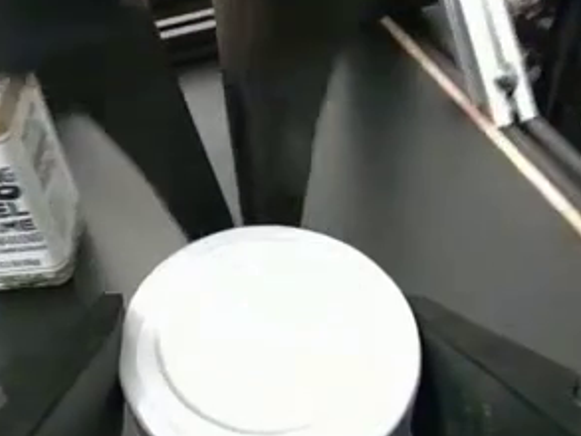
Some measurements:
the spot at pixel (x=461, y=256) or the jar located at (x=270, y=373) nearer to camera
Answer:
jar located at (x=270, y=373)
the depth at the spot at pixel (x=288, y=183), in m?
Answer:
0.118
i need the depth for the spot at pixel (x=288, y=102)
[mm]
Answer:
109
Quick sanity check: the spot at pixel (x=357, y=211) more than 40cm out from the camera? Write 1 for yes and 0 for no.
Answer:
0
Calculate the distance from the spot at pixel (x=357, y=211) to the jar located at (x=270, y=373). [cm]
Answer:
18.2
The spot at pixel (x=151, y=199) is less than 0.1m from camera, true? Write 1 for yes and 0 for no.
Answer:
0
